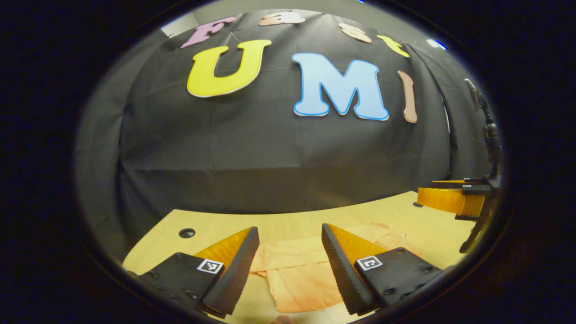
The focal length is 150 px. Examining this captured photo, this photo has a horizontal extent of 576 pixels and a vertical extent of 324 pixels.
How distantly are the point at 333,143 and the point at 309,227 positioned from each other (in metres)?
0.342

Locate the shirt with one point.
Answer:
(301,274)

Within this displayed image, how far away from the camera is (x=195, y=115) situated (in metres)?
0.448

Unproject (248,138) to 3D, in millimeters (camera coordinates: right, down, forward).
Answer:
(-134, -106, 481)

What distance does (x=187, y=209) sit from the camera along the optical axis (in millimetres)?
502

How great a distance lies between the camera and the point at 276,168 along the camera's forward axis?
0.490 meters

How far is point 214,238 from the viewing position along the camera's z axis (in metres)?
0.346

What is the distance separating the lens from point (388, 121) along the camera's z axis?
50.5 cm

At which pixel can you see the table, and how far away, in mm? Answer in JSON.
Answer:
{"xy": [216, 225], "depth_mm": 417}

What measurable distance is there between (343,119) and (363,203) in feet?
1.371

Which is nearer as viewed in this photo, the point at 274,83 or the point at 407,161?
the point at 274,83

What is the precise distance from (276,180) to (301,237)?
23.5 centimetres

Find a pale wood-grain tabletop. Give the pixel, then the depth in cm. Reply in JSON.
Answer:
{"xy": [297, 220], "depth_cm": 47.5}

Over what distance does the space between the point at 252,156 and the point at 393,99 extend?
2.329ft

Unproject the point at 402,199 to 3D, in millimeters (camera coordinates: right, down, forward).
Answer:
(574, 191, 528)

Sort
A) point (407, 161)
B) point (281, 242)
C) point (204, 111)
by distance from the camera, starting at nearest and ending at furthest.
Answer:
point (281, 242) → point (204, 111) → point (407, 161)

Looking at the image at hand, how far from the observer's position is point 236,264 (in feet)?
0.228

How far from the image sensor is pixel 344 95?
18.93 inches

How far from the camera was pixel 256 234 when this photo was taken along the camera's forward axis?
0.128 m
